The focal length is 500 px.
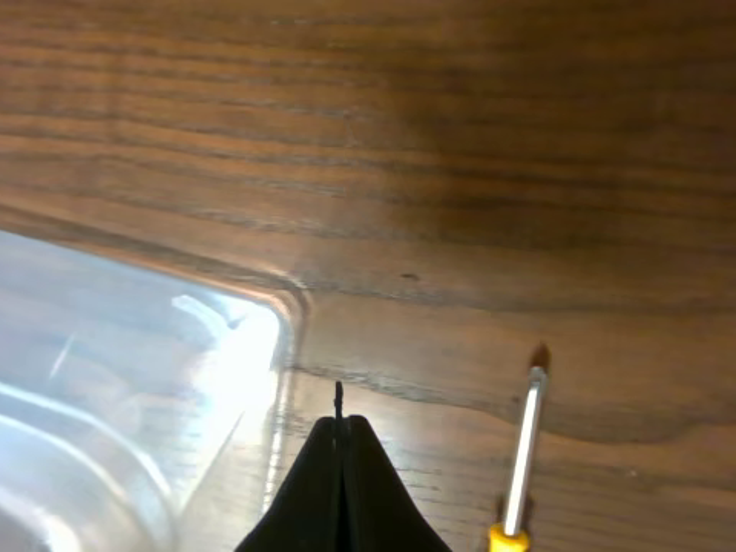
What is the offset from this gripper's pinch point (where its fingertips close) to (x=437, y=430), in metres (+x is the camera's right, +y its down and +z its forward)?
(0.027, 0.012, 0.057)

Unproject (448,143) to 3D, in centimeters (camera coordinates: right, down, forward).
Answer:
(2.1, -3.5, 13.4)

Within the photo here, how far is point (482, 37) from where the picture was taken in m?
0.127

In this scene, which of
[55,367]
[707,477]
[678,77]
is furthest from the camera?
[55,367]

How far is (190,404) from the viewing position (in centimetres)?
16.1

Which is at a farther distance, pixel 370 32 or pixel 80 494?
pixel 80 494

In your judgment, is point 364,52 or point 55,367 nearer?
point 364,52

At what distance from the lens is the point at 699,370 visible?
0.138 metres

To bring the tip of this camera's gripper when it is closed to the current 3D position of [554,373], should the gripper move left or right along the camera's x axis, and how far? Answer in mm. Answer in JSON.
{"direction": "right", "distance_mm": 58}

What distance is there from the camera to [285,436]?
0.159 metres

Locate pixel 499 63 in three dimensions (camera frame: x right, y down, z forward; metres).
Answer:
(0.033, -0.054, 0.128)

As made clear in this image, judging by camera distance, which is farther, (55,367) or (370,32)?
(55,367)

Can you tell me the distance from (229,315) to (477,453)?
8.6 centimetres

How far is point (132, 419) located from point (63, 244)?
63mm

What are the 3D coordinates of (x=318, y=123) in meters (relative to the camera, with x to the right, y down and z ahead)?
(-0.014, -0.042, 0.137)

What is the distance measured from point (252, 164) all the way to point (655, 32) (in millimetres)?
107

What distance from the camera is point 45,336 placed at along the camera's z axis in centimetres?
16.3

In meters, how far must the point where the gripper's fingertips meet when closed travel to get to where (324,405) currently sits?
0.061

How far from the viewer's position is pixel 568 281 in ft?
0.451

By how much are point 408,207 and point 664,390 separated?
8.6 cm

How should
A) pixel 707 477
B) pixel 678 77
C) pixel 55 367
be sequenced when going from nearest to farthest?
pixel 678 77 → pixel 707 477 → pixel 55 367

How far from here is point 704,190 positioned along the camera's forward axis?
0.421 ft

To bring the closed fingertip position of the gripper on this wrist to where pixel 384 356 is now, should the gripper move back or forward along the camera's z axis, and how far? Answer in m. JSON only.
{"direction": "forward", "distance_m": 0.054}

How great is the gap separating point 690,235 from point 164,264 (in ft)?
0.483

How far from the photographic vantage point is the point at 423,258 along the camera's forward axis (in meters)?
0.141

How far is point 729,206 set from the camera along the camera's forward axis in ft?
0.421

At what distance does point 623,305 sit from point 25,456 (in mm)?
206
